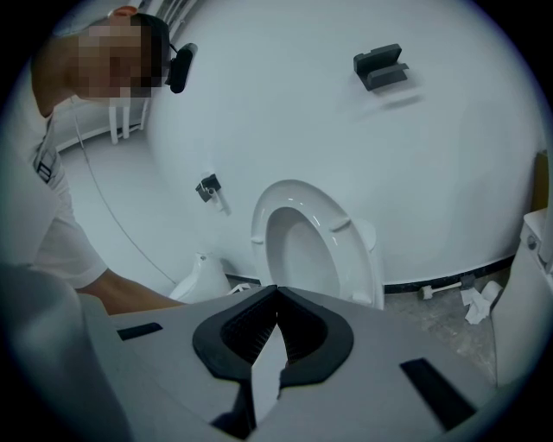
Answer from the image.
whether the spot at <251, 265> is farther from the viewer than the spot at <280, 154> Yep
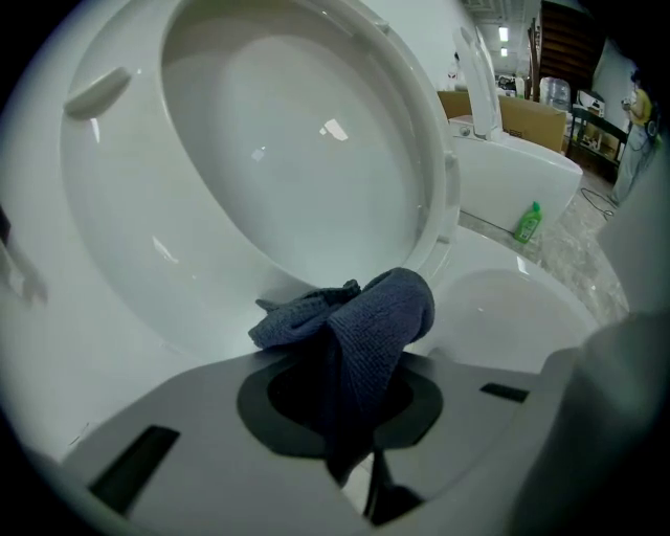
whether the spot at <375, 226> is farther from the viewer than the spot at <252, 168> Yep
